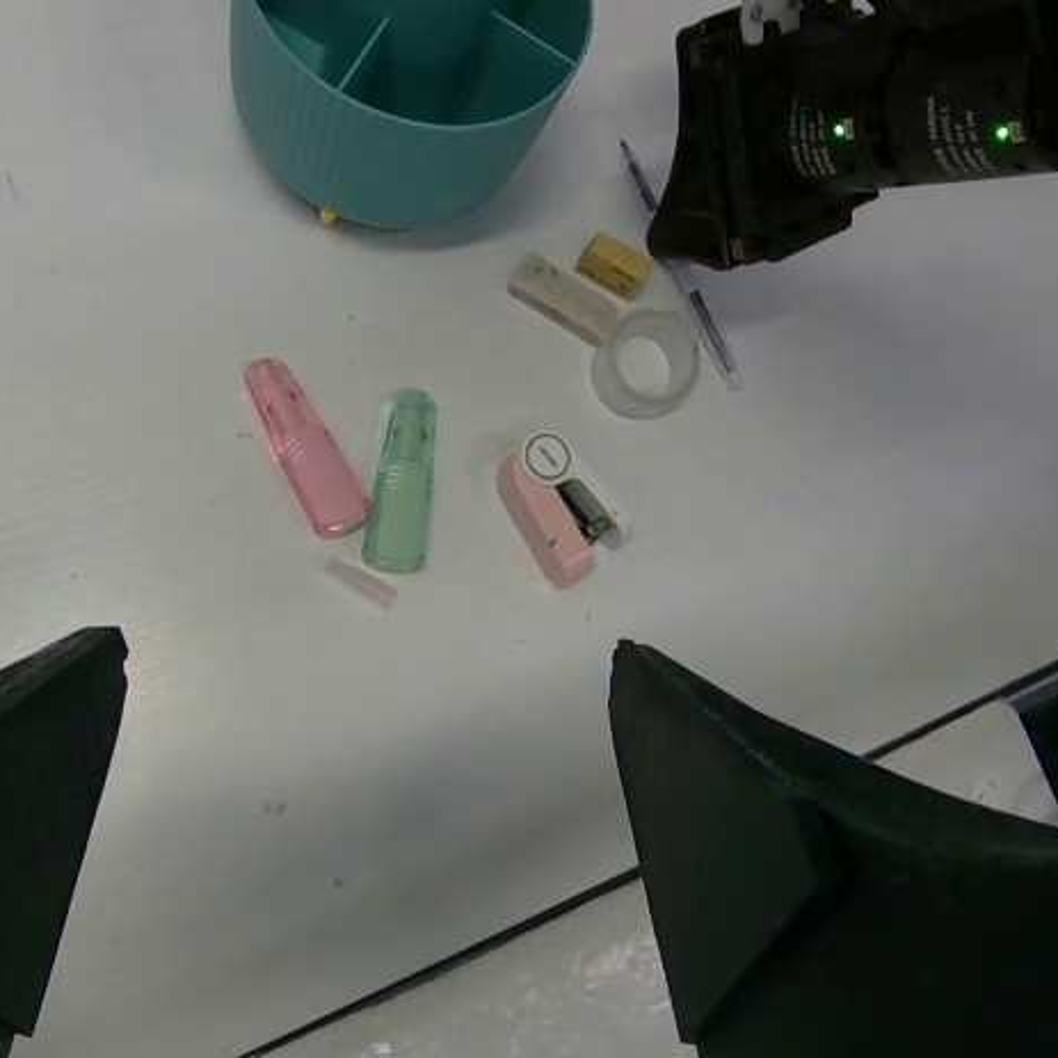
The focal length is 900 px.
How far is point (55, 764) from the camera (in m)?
0.12
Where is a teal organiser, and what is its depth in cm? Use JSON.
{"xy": [471, 81], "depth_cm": 39.2}
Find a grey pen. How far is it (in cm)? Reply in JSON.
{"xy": [679, 273], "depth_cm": 46.7}
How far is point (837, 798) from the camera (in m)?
0.08
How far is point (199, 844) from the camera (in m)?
0.36
